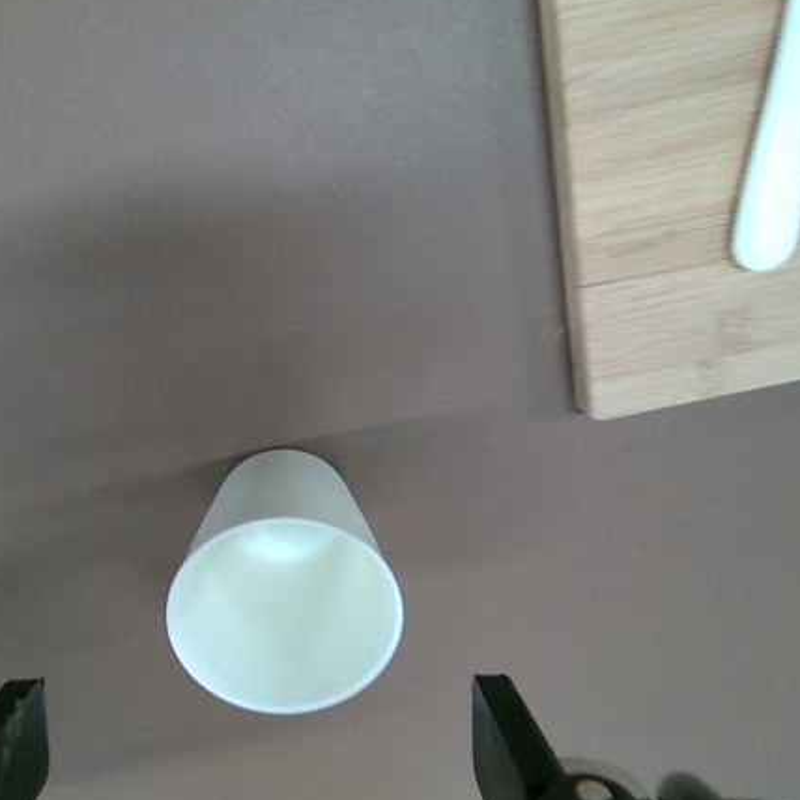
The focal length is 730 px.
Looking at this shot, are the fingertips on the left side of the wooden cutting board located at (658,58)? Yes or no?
Yes
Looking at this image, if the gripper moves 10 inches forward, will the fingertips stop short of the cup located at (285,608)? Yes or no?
No
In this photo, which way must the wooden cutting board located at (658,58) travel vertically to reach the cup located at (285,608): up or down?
Down
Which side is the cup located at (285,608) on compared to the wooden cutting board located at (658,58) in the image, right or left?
Left
